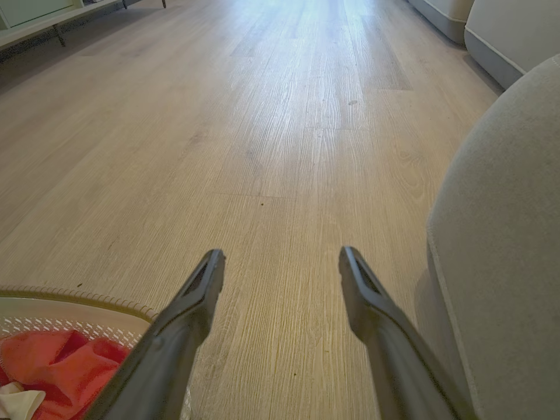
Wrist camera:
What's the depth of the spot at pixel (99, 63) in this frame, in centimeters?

~127.1 cm

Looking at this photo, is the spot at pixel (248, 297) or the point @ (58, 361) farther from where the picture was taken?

The spot at pixel (248, 297)

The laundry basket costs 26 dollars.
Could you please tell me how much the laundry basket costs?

26 dollars.

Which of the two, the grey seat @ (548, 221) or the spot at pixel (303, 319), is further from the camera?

The spot at pixel (303, 319)

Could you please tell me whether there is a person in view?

No, there isn't.

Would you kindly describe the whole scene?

The photo looks across a light wood-look floor, with two dark gripper fingers reaching in from the bottom. A basket holding red and cream fabric is at the lower left, and rounded grey upholstered furniture runs along the right side. A low, pale piece of furniture on thin legs stands at the upper left, and light reflects off the floor in the distance.

